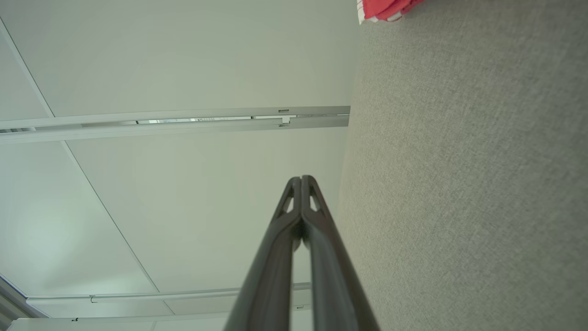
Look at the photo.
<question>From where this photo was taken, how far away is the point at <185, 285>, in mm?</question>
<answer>1081 mm</answer>
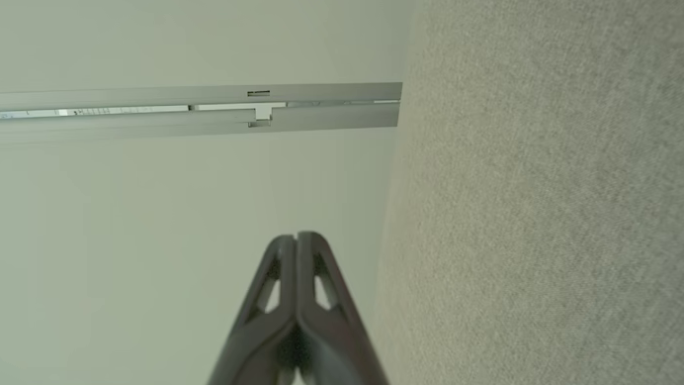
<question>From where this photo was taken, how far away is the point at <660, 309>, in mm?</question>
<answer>167 mm</answer>
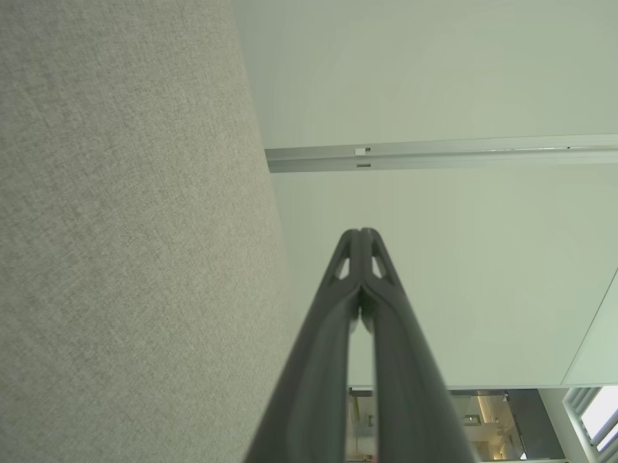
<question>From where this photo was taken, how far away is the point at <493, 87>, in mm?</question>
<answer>599 mm</answer>
